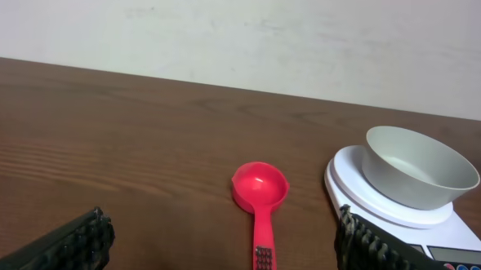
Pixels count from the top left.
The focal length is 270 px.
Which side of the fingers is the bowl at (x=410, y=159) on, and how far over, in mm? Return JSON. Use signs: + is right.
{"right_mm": 250}

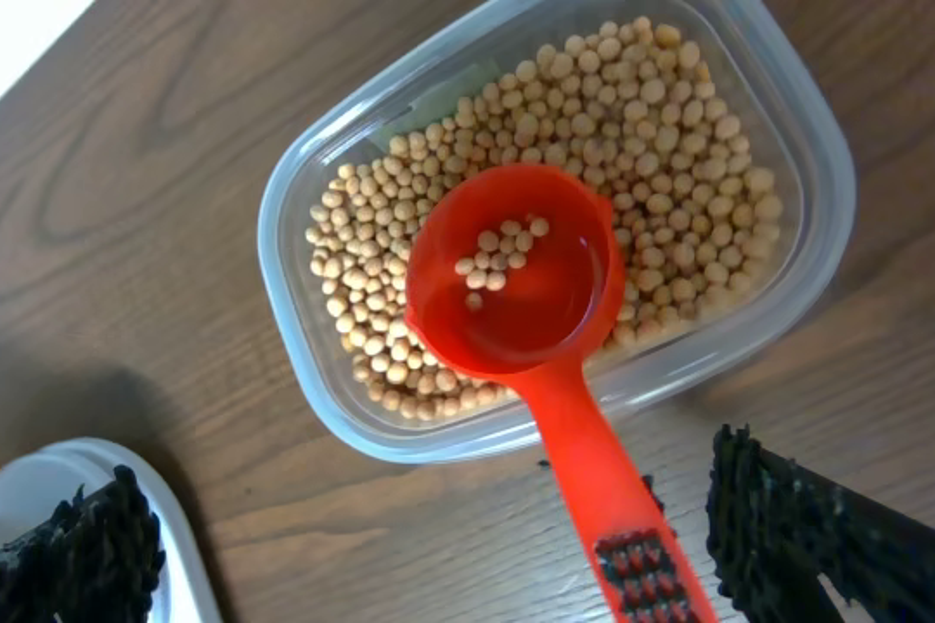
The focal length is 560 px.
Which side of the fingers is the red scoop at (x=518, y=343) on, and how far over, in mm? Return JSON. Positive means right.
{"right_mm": 32}

